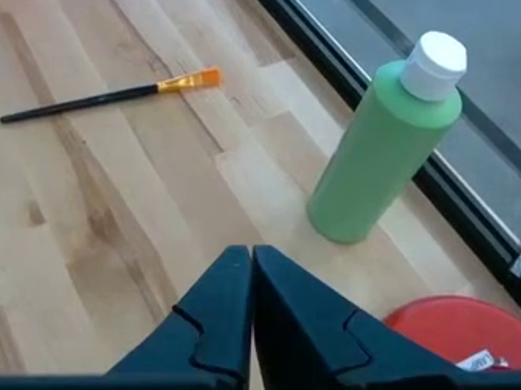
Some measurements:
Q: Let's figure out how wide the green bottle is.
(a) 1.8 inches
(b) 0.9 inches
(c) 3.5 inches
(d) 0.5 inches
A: a
